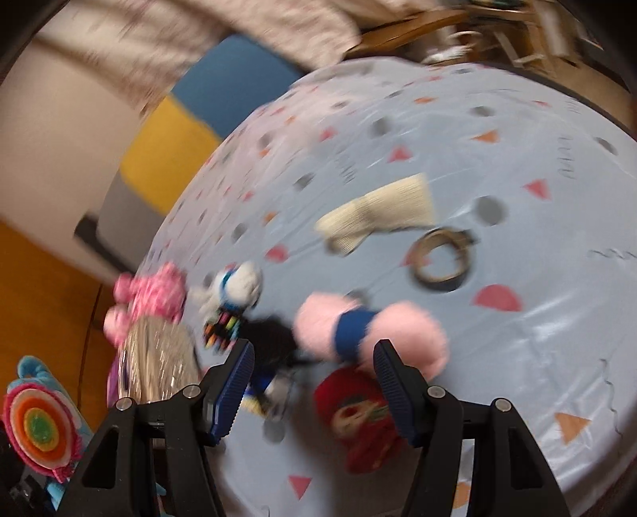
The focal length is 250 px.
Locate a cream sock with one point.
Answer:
(382,210)

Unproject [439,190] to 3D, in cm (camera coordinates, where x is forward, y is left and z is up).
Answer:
(19.9, -11.9, 8.3)

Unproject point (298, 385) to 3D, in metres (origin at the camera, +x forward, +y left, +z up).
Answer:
(0.205, 0.013, -0.097)

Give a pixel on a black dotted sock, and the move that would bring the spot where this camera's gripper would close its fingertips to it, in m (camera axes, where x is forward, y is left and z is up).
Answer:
(223, 327), offset (0.135, 0.105, -0.021)

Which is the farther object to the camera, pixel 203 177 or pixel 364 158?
pixel 203 177

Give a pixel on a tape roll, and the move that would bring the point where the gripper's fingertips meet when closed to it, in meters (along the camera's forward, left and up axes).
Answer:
(438, 258), offset (0.049, -0.099, 0.052)

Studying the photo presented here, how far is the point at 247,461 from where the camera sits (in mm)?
194

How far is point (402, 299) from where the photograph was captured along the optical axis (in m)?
0.18

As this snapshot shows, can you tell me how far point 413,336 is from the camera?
0.429ft

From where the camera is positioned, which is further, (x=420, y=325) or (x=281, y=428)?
(x=281, y=428)

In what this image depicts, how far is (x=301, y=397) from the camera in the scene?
7.80 inches

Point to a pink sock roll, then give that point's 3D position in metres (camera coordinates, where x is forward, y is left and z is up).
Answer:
[358,330], at (0.156, -0.030, -0.035)

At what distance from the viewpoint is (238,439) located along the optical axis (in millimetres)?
214

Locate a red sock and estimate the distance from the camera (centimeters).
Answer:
(358, 417), 12.9 centimeters

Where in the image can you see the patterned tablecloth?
(517, 159)

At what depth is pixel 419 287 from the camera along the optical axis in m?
0.18

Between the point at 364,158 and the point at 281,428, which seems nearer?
the point at 281,428

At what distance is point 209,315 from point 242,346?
234mm

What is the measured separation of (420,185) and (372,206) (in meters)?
0.04

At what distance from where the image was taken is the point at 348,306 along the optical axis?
0.18 m

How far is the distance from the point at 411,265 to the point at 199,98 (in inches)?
34.60

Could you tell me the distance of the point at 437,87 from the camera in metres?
0.25

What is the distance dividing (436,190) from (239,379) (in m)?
0.22
